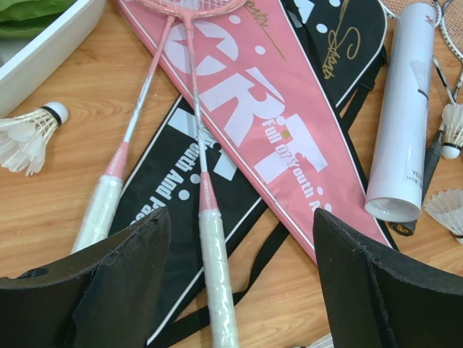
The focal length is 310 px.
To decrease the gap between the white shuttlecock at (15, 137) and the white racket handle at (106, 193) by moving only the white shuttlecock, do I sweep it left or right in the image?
right
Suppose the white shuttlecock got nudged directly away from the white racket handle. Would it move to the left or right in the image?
left
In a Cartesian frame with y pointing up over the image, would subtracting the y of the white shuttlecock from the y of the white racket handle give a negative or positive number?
negative
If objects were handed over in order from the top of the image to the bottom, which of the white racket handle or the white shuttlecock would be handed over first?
the white shuttlecock
